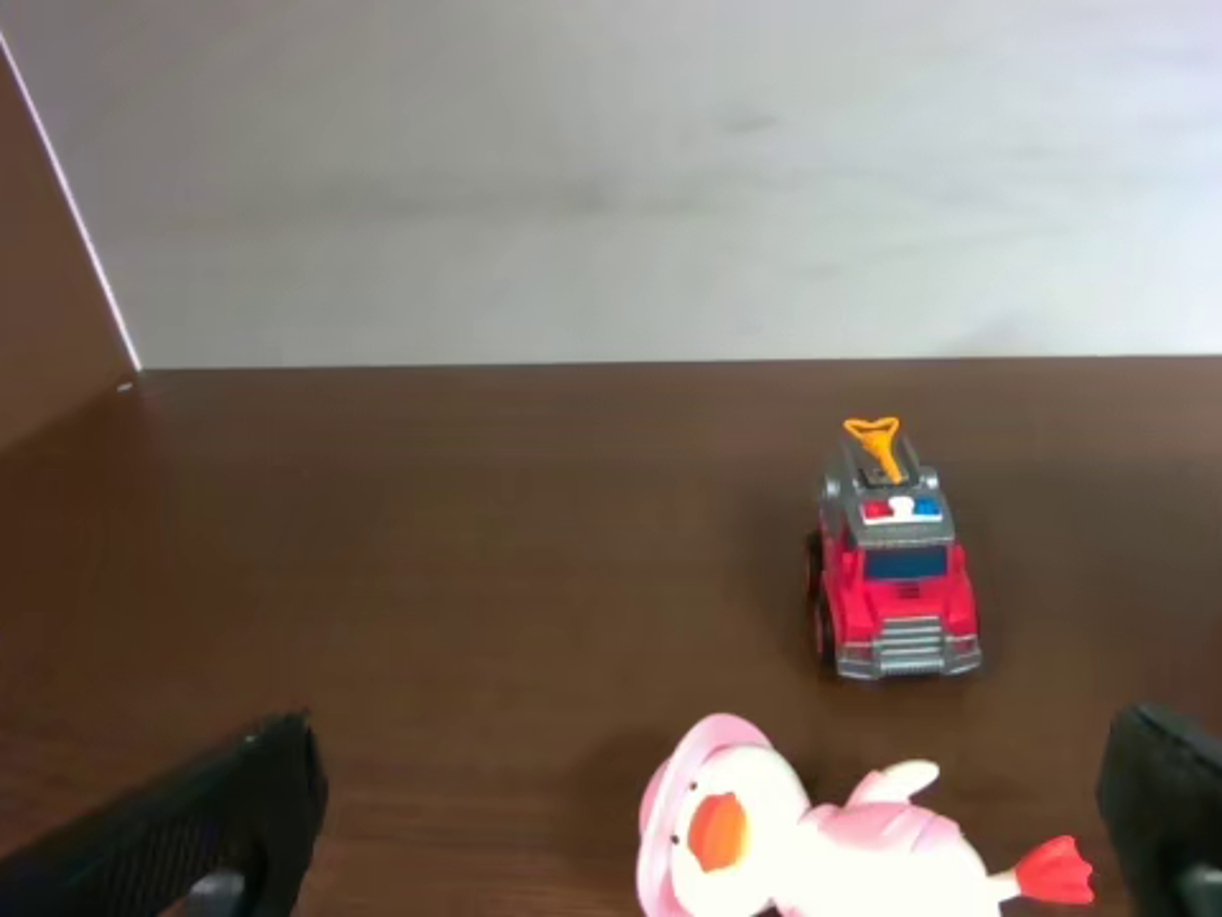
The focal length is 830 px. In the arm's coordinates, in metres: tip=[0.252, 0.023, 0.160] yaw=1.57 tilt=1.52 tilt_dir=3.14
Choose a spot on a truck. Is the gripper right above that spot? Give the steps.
Truck: at (887, 576)
Going straight down, the gripper lands: below the picture
Gap right in the picture ≈ 0.062 m
Gap up in the picture ≈ 0.198 m
Picture right, in the arm's axes = (cos(yaw), sin(yaw)) = (cos(1.57), sin(1.57)) = (0.001, 1.000)
Picture up, in the arm's axes = (-sin(yaw), cos(yaw)) = (-1.000, 0.001)
Move = gap right × picture right + gap up × picture up = 0.062 × (0.001, 1.000) + 0.198 × (-1.000, 0.001) = (-0.198, 0.062) m
Goal = tip + move = (0.252, 0.023) + (-0.198, 0.062) = (0.054, 0.085) m
Length of the move = √((-0.198)² + 0.062²) = 0.207 m
Lined up (within 0.02 m)? 0.207 ≥ 0.02, so no
